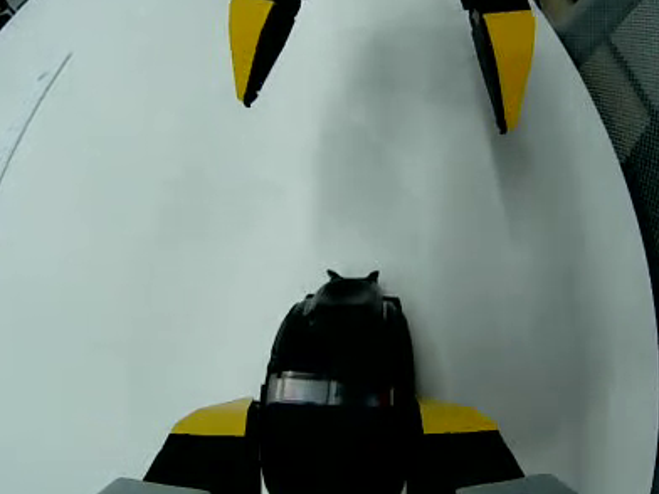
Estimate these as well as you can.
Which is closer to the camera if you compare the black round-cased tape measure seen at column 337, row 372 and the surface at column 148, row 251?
The black round-cased tape measure seen at column 337, row 372.

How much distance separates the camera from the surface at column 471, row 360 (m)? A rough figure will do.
0.17 m.

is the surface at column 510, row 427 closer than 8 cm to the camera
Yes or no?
No.

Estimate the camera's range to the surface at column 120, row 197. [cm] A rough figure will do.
23 cm.

